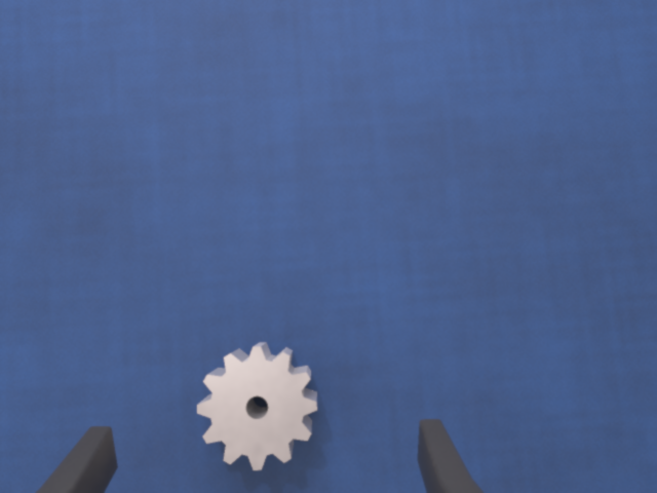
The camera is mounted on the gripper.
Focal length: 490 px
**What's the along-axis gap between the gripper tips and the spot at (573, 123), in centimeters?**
8 cm.

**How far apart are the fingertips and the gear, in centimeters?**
3 cm.

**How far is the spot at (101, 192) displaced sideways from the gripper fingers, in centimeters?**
6 cm to the left.

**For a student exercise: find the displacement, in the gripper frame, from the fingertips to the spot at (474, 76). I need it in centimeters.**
7 cm to the right; 9 cm up; 9 cm forward.

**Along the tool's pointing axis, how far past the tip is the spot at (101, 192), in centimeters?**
7 cm.

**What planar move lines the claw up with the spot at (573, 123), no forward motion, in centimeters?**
11 cm to the right; 8 cm up.

